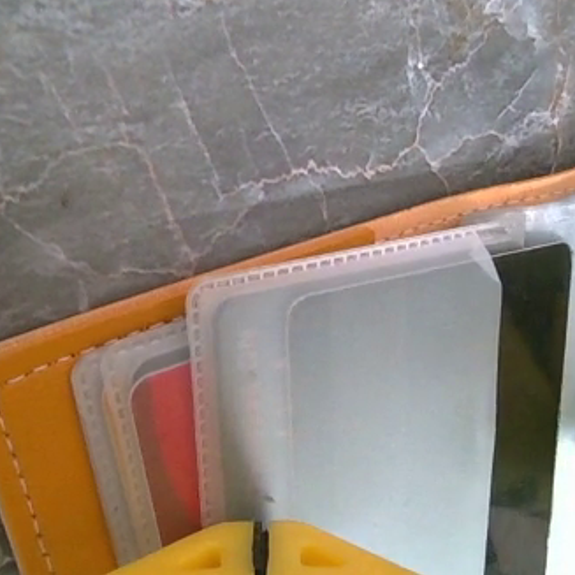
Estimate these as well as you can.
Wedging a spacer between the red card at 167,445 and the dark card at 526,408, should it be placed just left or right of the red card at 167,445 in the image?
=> right
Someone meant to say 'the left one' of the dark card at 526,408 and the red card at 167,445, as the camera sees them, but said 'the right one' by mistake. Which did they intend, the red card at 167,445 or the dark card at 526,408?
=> the red card
